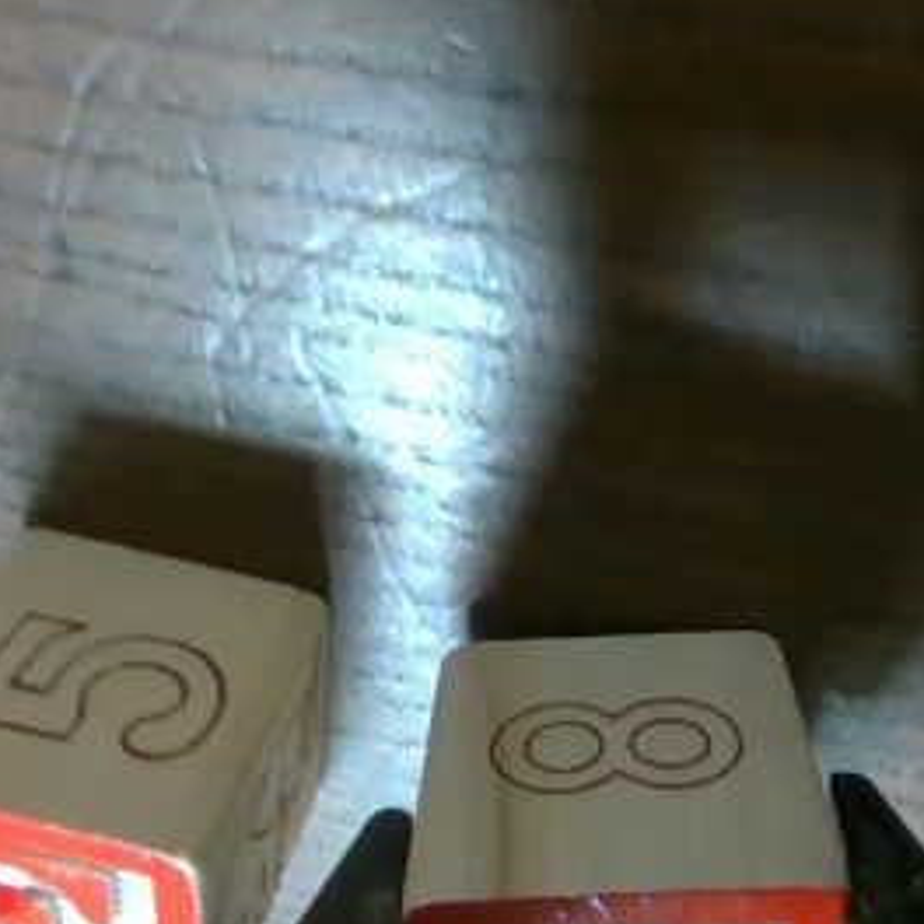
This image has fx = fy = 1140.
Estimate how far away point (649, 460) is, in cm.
9.2
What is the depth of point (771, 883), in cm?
7.7
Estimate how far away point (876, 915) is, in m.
0.072
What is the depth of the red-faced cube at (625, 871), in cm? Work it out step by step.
True span ≈ 3.0 cm
Endpoints: (411, 871), (845, 871)
Span in pixels = 845 - 411 = 434 px
Distance from the camera = focal length · true span / span in pixels = 1140 · 3.0 / 434 = 7.9 cm
